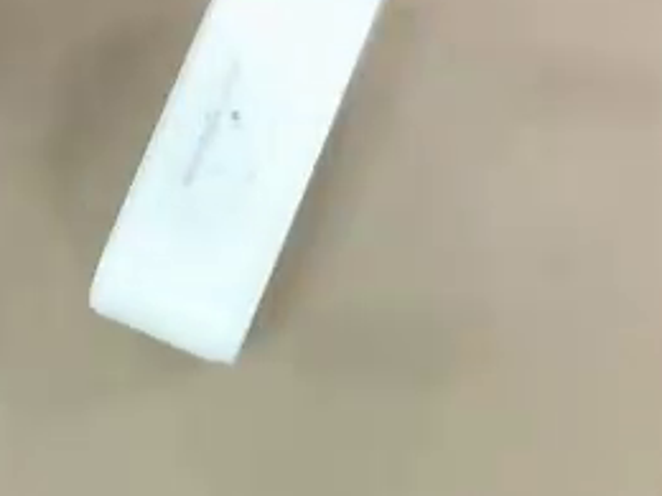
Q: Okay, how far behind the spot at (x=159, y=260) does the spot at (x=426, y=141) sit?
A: 95 mm
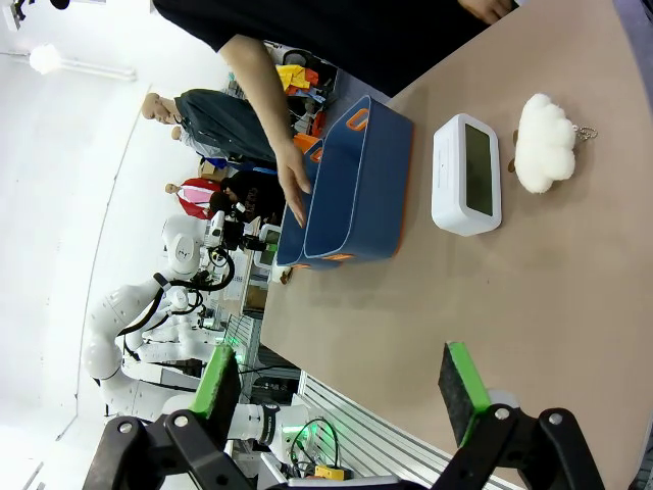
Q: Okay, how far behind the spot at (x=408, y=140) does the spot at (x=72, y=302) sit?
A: 3729 mm
